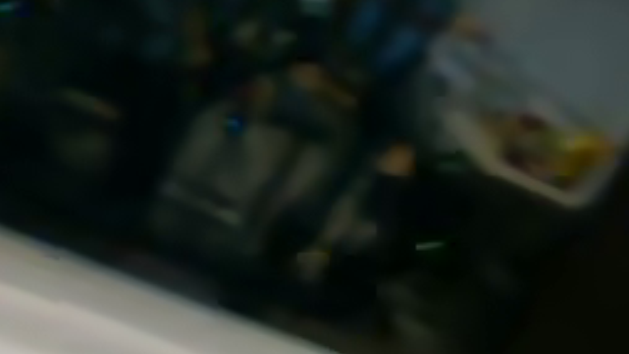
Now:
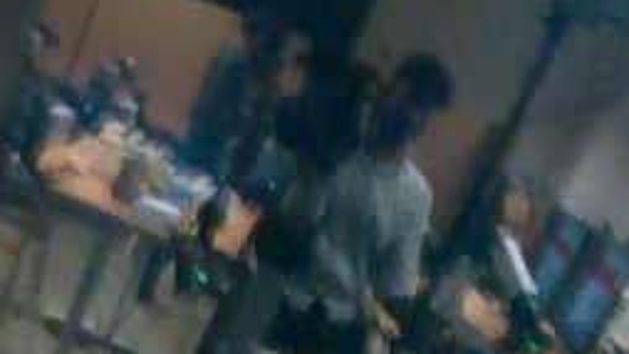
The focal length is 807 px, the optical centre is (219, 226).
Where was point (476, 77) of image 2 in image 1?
out of view
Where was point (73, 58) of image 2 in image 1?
out of view
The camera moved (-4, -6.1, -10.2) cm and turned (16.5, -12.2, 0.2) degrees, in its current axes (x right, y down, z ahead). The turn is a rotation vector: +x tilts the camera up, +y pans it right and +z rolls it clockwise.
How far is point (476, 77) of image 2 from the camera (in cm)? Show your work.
Same point in image 1: out of view, so can't triangulate
Depth: about 58.9 cm
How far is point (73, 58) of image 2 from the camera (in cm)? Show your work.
Same point in image 1: out of view, so can't triangulate
Depth: about 62.3 cm
